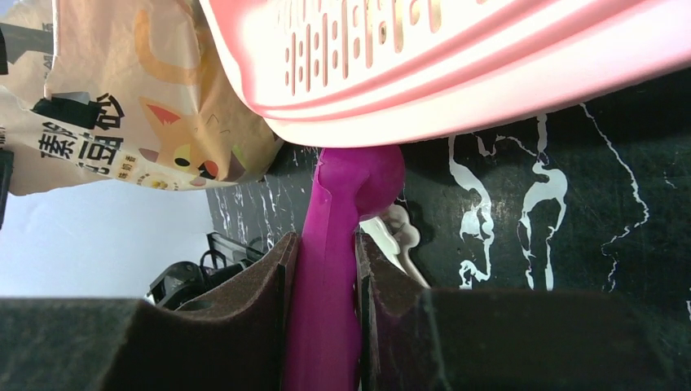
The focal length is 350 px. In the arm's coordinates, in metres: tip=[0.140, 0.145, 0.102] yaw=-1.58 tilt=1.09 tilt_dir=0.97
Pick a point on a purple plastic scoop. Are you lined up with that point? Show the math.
Purple plastic scoop: at (361, 173)
Where the gripper would land if lowered vertically: (471, 198)
Gap right in the picture ≈ -0.014 m
Gap up in the picture ≈ 0.022 m
Picture right, in the arm's axes = (cos(yaw), sin(yaw)) = (cos(-1.58), sin(-1.58)) = (-0.009, -1.000)
Picture up, in the arm's axes = (-sin(yaw), cos(yaw)) = (1.000, -0.009)
Move = gap right × picture right + gap up × picture up = -0.014 × (-0.009, -1.000) + 0.022 × (1.000, -0.009) = (0.022, 0.014) m
New position = tip + move = (0.140, 0.145) + (0.022, 0.014) = (0.162, 0.159) m
Length of the move = √(0.022² + 0.014²) = 0.026 m
Lined up (within 0.02 m)? 0.026 ≥ 0.02, so no
